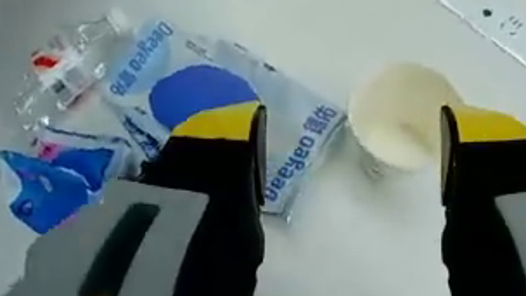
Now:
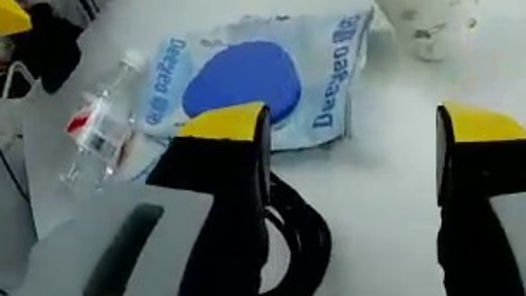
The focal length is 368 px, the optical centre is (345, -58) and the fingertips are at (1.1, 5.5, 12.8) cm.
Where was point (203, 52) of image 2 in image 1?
[185, 55]
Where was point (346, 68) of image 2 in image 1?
[305, 159]
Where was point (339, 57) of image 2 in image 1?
[304, 146]
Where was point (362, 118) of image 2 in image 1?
[300, 211]
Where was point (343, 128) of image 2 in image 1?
[282, 210]
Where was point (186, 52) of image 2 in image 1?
[168, 43]
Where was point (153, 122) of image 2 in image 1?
[116, 91]
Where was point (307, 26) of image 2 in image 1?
[288, 91]
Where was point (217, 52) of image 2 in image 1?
[198, 64]
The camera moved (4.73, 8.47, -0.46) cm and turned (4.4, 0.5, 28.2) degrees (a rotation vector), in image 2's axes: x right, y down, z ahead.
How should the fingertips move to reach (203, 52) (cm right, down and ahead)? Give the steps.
Same point in image 1: (185, 55)
Lens distortion: too large to triangulate
Depth by eye ≈ 29.9 cm
Right of the camera ≈ -12.7 cm
Down from the camera ≈ 9.8 cm
From the fingertips = (right, down, depth) - fingertips = (-12.7, 9.8, 29.9) - (1.1, 5.5, 12.8) = (-13.8, 4.3, 17.1) cm
Between the fingers? no
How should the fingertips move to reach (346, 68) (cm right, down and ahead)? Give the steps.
Same point in image 1: (305, 159)
Lens distortion: too large to triangulate
Depth by eye ≈ 21.0 cm
Right of the camera ≈ 0.1 cm
Down from the camera ≈ 7.5 cm
From the fingertips = (right, down, depth) - fingertips = (0.1, 7.5, 21.0) - (1.1, 5.5, 12.8) = (-1.0, 2.0, 8.2) cm
Between the fingers? no
